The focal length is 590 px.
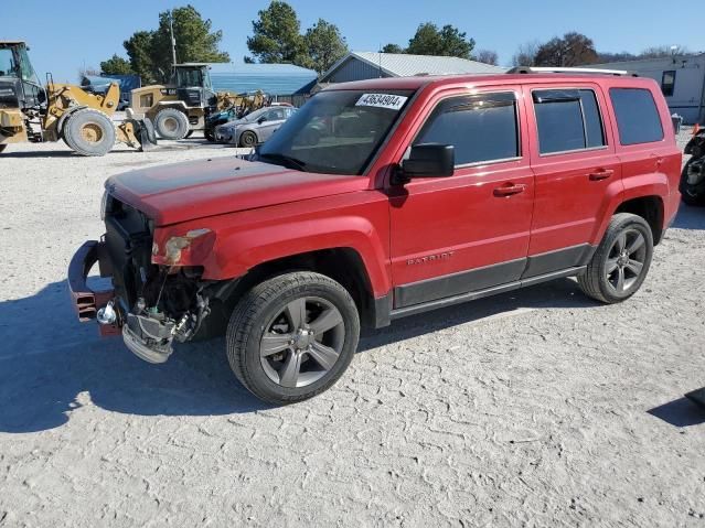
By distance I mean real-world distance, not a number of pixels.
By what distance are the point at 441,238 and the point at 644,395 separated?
1584 mm

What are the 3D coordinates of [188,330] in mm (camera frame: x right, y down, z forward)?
(-923, 372, 3290)

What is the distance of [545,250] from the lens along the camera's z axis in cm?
448

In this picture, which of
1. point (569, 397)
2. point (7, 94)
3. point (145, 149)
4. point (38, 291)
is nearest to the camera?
point (569, 397)

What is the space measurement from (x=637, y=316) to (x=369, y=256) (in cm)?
265

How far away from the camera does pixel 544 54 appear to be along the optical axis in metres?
76.6

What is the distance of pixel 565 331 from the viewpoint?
460cm

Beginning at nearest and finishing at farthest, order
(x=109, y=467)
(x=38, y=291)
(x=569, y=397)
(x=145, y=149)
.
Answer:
(x=109, y=467), (x=569, y=397), (x=38, y=291), (x=145, y=149)

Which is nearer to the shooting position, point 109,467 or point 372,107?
point 109,467

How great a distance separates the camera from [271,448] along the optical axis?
3160mm

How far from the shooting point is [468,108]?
4016mm

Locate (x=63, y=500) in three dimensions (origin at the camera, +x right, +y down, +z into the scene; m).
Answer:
(-1.37, 1.12, 2.77)

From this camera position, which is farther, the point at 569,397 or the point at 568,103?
the point at 568,103

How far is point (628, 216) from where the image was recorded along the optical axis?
4963 mm

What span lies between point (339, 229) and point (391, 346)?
130 cm

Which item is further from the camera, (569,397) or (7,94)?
(7,94)

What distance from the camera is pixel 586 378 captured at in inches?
151

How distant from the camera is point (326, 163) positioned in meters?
3.92

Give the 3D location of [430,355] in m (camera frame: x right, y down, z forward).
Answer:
(0.56, 0.66, 4.20)

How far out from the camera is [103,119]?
716 inches

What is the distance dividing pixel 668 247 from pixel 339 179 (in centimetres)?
517

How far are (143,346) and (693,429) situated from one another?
306 centimetres

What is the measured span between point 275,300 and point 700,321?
11.7 feet
